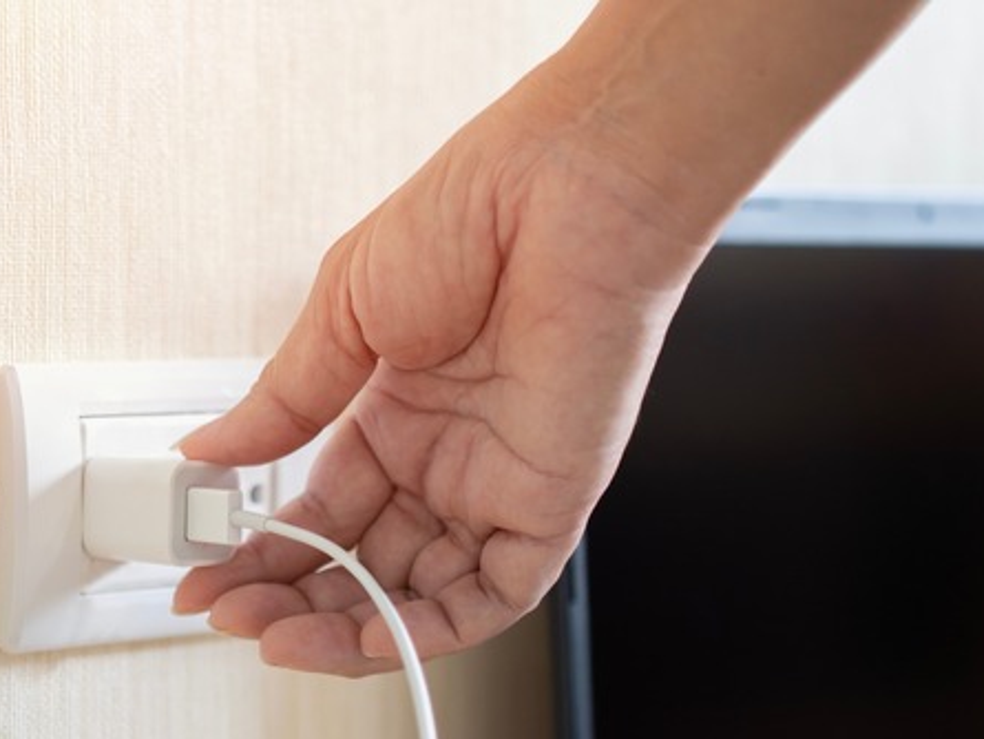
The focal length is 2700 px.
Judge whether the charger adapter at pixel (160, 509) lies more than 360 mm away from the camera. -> yes
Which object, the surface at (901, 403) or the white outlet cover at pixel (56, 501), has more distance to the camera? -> the surface at (901, 403)
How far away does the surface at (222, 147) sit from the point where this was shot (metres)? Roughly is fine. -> 0.82 m
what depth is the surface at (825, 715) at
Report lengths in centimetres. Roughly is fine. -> 94 cm
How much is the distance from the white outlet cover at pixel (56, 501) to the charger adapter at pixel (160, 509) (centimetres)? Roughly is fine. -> 4 cm
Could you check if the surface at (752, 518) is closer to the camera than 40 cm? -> no
